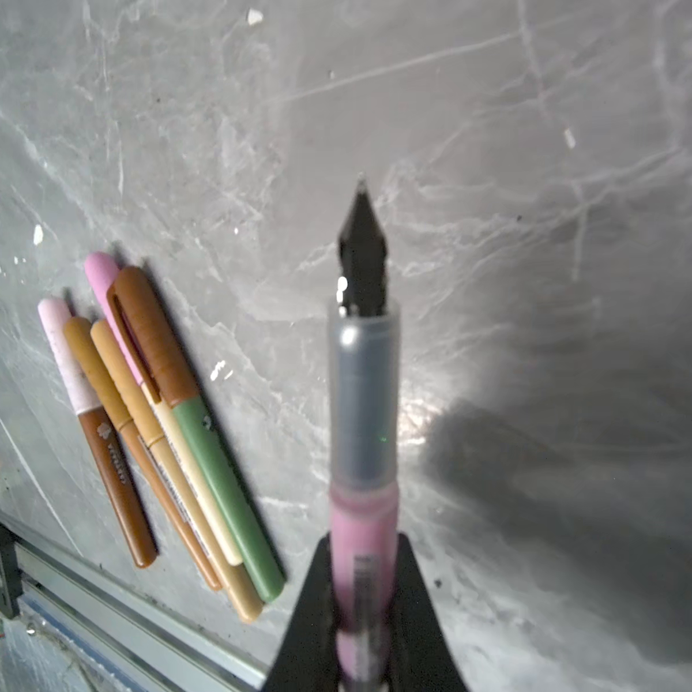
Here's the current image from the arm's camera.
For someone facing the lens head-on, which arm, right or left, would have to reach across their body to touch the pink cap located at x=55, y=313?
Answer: Left.
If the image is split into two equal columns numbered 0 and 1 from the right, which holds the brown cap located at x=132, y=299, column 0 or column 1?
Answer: Column 1.
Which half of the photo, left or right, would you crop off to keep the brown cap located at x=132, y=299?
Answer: Right.
